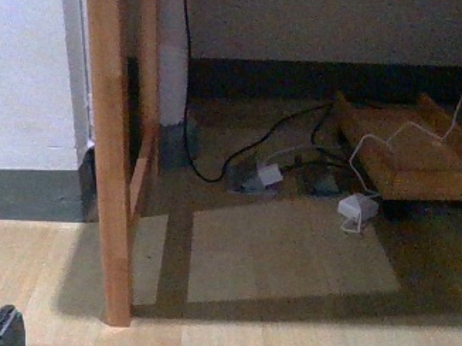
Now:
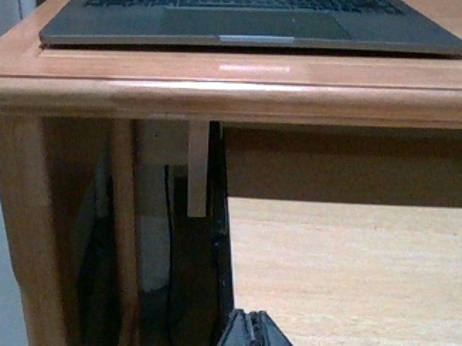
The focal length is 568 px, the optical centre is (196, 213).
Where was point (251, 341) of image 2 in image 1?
on the gripper
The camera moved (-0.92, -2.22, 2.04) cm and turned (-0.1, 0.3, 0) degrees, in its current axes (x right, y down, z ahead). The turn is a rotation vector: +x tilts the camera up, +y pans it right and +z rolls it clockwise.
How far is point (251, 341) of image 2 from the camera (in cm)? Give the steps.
Same point in image 1: it moves with the camera, so can't triangulate
Estimated depth ≈ 8.9 cm
